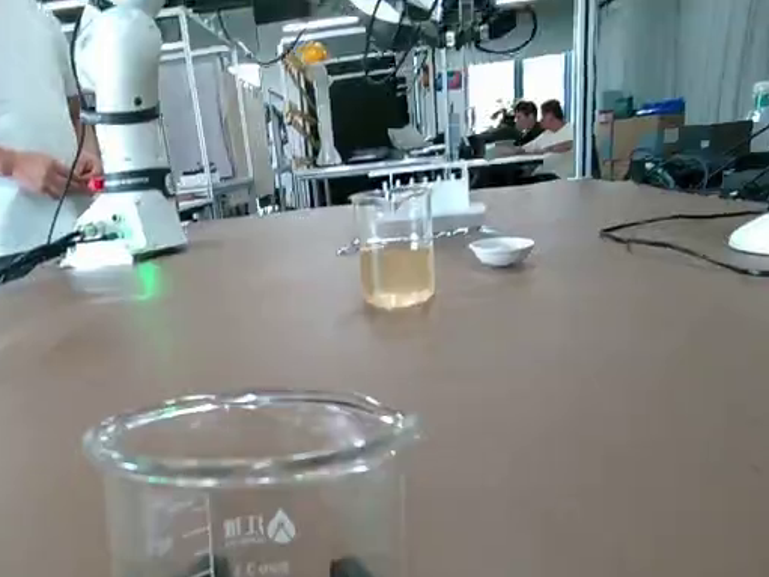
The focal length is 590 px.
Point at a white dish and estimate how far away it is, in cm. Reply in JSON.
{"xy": [500, 252], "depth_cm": 61.8}
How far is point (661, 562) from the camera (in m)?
0.19
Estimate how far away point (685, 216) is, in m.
0.81
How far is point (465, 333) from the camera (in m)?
0.44
